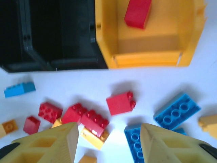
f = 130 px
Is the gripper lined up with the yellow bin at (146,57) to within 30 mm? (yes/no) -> no
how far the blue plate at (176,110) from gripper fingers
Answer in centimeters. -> about 15.3 cm
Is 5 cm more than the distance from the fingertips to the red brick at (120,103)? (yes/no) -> no
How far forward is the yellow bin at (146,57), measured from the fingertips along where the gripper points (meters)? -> about 0.121 m
